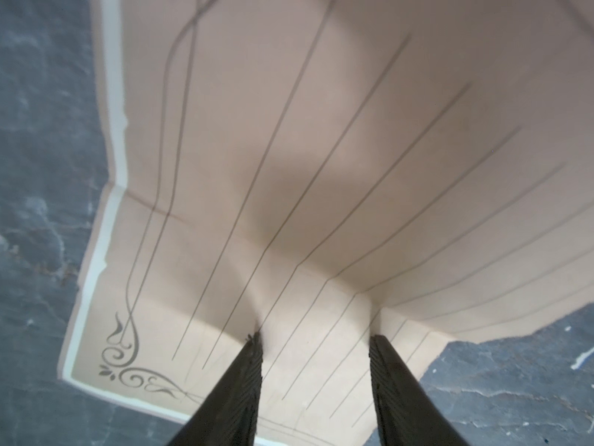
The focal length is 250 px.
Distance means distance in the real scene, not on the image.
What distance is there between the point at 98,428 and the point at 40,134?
0.120 m

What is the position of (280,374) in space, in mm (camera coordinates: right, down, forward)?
(-6, 58, 106)

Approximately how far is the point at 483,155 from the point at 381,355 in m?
0.066

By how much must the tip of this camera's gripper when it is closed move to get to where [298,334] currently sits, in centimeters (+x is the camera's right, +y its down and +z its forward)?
(-0.7, -0.7, 0.0)

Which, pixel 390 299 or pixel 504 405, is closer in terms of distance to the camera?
pixel 390 299

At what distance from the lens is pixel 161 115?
6.7 centimetres

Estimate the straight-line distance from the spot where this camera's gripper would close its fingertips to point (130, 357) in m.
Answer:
0.071

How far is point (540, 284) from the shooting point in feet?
0.281

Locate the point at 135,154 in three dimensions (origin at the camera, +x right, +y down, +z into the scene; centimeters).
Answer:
(-4.4, -1.8, 7.2)

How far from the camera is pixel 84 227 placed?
0.080m

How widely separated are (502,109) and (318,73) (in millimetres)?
50

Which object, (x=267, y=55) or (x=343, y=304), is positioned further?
(x=343, y=304)

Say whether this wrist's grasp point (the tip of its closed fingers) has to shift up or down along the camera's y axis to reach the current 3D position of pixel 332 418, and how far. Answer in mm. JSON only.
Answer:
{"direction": "down", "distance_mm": 37}

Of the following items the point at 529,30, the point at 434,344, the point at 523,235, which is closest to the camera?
the point at 529,30

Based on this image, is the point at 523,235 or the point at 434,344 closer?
the point at 523,235

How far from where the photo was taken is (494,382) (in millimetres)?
107

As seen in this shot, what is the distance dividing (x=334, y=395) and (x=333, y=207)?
83 millimetres

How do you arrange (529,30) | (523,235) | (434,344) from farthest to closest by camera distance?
(434,344), (523,235), (529,30)

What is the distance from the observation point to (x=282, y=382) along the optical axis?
10.8 centimetres

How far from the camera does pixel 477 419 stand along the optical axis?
118 millimetres

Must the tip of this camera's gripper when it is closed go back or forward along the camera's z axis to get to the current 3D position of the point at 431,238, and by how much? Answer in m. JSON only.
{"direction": "back", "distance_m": 0.019}

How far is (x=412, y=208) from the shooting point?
0.074m

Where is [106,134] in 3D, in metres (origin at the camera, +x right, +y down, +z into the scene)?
(-0.050, -0.022, 0.070)

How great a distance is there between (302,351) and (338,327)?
0.018 meters

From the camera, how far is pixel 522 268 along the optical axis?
8.3cm

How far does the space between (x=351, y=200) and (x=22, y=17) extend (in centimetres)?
8.9

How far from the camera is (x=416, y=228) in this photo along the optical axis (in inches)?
3.03
